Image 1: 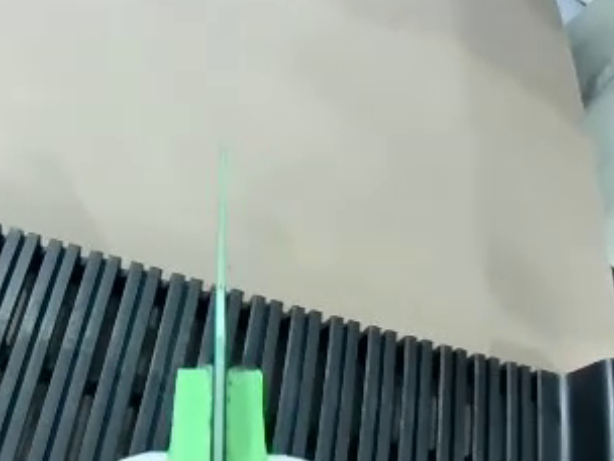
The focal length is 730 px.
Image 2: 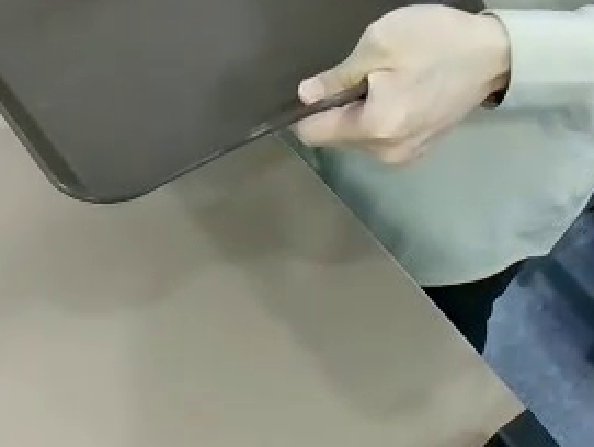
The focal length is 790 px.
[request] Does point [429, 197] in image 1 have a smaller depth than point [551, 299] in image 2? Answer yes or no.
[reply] Yes
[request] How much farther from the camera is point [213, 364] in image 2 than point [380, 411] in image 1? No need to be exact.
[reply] 0.30 m
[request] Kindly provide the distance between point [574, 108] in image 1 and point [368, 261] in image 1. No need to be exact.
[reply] Approximately 0.20 m
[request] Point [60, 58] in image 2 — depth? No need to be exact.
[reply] Approximately 0.47 m
